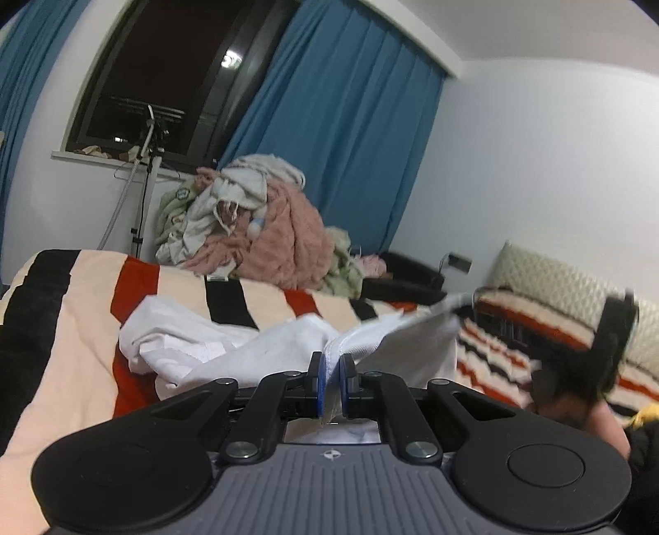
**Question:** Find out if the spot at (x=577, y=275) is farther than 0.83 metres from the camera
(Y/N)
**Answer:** Y.

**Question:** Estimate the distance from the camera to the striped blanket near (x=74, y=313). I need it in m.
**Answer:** Depth: 0.32 metres.

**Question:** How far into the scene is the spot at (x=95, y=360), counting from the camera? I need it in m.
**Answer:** Looks like 0.28 metres.

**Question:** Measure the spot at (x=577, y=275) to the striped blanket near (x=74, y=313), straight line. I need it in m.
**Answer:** About 1.82 metres.

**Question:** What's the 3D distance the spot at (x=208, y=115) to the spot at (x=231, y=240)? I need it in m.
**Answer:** Approximately 0.94 metres.

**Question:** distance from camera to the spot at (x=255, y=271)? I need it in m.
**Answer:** That's 1.20 metres.

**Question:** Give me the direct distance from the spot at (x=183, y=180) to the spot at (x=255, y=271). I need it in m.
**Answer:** Roughly 0.75 metres in a straight line.

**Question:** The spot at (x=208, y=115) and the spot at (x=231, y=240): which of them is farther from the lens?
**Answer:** The spot at (x=208, y=115).

